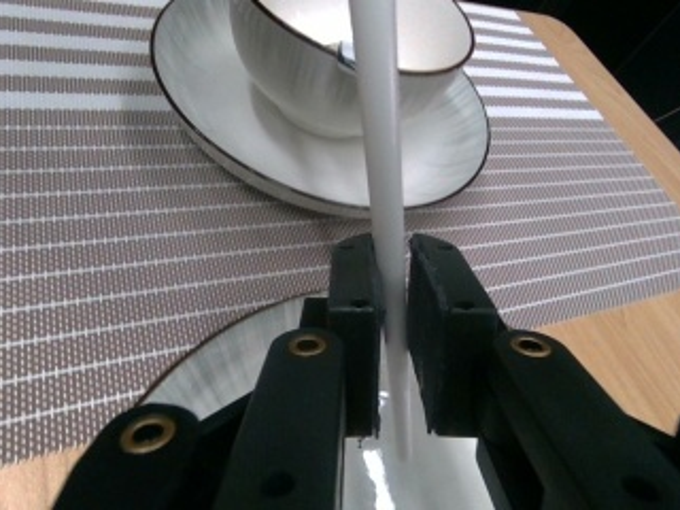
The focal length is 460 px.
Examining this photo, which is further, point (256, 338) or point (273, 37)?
point (273, 37)

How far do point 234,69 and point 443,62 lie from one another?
0.113 meters

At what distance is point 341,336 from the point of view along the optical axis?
7.7cm

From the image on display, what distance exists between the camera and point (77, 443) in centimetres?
14.4

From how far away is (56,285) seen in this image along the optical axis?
16.8 cm

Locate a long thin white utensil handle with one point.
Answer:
(377,128)

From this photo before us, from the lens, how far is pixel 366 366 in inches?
3.04

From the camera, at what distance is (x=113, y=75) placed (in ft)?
0.771

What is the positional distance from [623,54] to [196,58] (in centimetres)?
132.7

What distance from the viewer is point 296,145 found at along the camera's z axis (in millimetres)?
238

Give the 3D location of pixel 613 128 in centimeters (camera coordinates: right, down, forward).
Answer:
(22.4, -10.3, 37.3)

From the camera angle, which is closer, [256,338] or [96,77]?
[256,338]

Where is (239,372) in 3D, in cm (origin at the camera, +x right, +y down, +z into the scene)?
(-2.7, 3.1, 12.2)

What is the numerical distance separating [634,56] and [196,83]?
1.331 metres

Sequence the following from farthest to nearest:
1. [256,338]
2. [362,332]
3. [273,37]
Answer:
[273,37]
[256,338]
[362,332]

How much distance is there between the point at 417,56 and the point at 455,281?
0.612 feet

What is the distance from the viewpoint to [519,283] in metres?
0.240

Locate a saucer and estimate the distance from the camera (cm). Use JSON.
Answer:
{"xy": [319, 143], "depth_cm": 24.3}

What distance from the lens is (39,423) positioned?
5.65 inches
